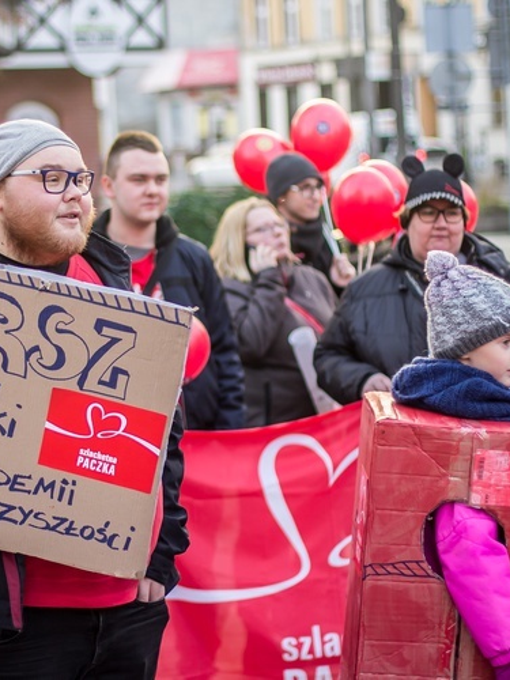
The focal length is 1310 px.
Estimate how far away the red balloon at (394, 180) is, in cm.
649.6
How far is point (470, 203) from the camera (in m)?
5.553
